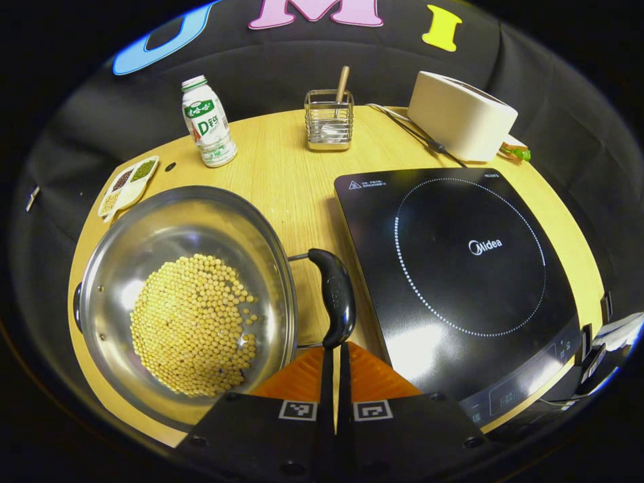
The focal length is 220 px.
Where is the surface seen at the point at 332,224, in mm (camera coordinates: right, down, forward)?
(12, -23, 261)

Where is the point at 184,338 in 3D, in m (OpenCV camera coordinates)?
(-0.155, 0.120, 0.184)

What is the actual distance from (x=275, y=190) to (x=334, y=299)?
0.223m

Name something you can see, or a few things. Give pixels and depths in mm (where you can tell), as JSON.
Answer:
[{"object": "white toaster", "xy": [461, 124], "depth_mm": 254}, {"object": "black induction cooktop", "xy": [471, 269], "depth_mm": 162}, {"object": "small divided dish", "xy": [128, 185]}, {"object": "wire holder", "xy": [328, 120]}, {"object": "white bottle", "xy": [207, 120], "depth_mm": 253}, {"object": "steel pot", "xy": [126, 232]}]

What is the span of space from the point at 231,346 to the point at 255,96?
65.3 cm

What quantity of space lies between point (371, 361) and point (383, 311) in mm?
55

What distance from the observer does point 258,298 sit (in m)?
0.206

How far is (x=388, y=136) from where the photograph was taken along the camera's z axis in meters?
0.367

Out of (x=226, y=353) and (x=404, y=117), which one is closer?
(x=226, y=353)

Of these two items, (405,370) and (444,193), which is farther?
(444,193)

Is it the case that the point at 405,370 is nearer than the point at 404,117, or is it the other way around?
the point at 405,370

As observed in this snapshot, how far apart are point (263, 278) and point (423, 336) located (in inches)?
6.13

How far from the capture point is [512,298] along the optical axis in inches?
5.57

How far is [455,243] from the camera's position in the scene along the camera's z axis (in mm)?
177

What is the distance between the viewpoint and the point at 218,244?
0.750 feet

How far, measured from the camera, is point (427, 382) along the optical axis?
0.384 ft

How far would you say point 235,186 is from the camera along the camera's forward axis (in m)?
0.311

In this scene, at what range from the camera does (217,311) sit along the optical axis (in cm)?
20.3
